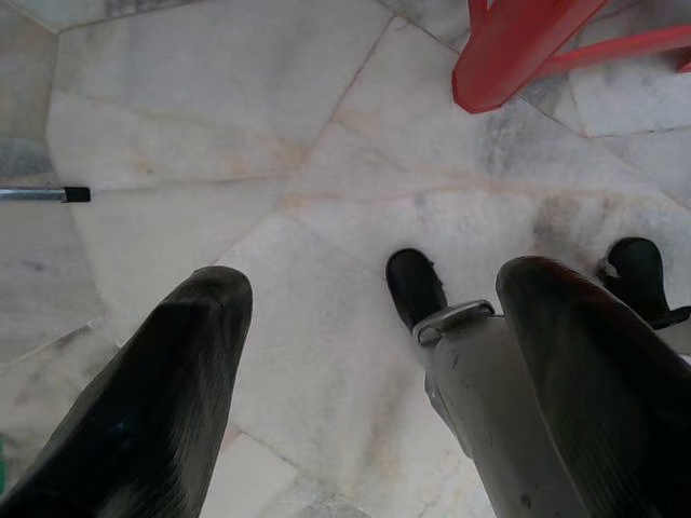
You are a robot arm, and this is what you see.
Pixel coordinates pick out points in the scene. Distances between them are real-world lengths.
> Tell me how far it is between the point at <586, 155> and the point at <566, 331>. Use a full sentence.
The Euclidean distance from the point at <586, 155> to the point at <566, 331> measures 63.8 centimetres.
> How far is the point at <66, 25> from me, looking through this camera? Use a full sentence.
In camera coordinates, the point at <66, 25> has a depth of 63.6 centimetres.
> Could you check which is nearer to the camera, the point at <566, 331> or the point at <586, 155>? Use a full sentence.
Of the point at <566, 331> and the point at <586, 155>, the shallower in depth is the point at <566, 331>.
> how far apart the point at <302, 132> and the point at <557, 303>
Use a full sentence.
A string stretched from the point at <302, 132> to the point at <557, 303> would measure 59.4 centimetres.
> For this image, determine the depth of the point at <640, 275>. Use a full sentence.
Seen from the camera, the point at <640, 275> lies at a depth of 60.7 centimetres.
